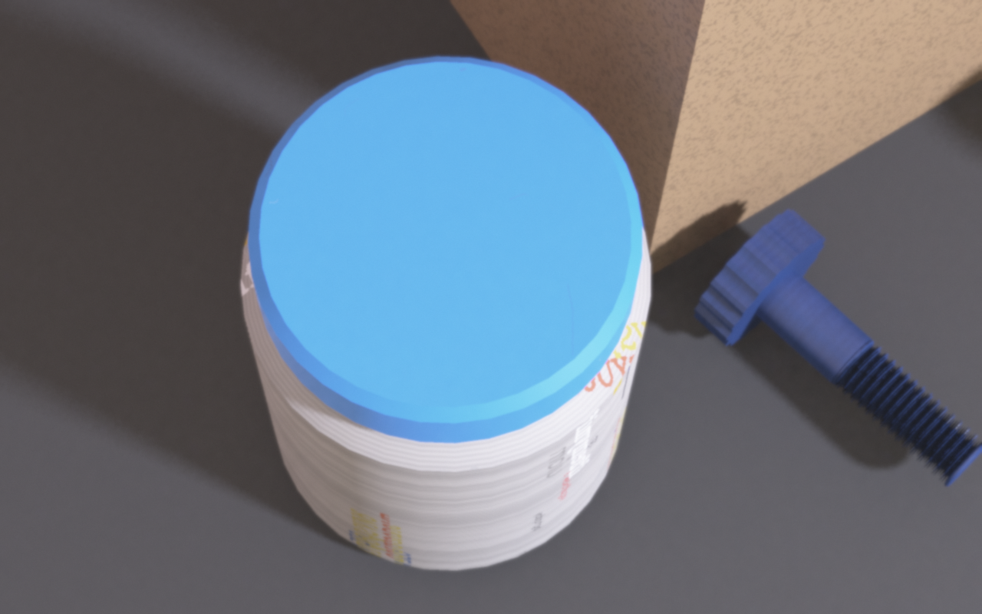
camera-nearest of pixel x=976, y=453 and the jar located at x=446, y=308 = jar located at x=446, y=308
depth at pixel x=186, y=31 (inches) = 18.7
farther one between pixel x=533, y=186 and the bolt located at x=827, y=339 = bolt located at x=827, y=339
pixel x=714, y=297 camera depth (inches) = 17.0
sensor-to-pixel x=294, y=114 distance (inches) = 18.4
pixel x=632, y=170 camera range (inches) = 16.7
real distance the jar located at x=446, y=308 to the bolt located at x=827, y=339 (inches) = 4.2
